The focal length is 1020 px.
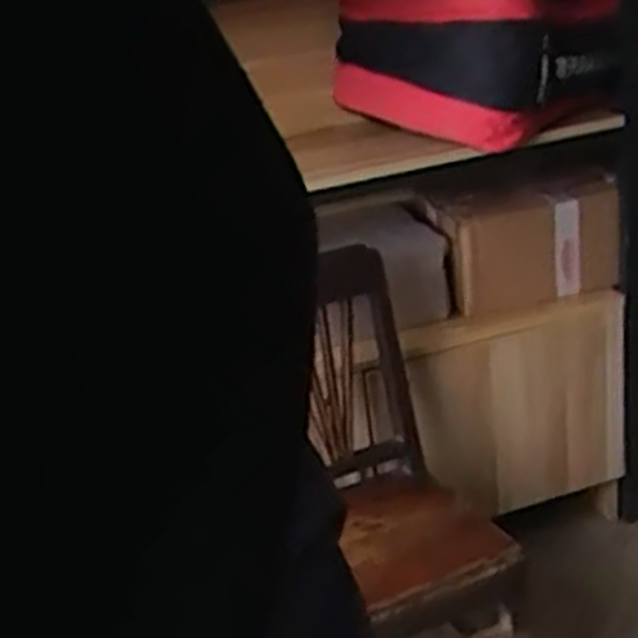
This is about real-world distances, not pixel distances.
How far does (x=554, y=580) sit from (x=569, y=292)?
0.514 meters

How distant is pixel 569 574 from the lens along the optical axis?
1.812 m

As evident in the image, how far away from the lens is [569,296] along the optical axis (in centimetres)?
180.9

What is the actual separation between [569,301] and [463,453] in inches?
13.00

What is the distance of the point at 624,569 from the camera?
180.3 centimetres

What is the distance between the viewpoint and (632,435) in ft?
6.109

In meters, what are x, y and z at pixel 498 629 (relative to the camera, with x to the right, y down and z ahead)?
(0.253, 0.438, 1.420)

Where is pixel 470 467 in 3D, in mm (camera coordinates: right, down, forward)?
(270, 264, 1797)

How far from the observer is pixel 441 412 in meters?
1.846

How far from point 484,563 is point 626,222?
2.382 ft

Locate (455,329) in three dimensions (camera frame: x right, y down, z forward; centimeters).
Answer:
(23.2, 1.7, 172.7)

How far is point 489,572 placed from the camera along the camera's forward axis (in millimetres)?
1377

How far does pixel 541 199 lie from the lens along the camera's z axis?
1.724 m

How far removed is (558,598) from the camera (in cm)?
177.1

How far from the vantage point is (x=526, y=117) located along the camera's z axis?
1.639m

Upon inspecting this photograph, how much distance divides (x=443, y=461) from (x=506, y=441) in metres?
0.168

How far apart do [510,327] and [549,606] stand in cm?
49.3

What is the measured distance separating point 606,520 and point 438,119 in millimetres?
826
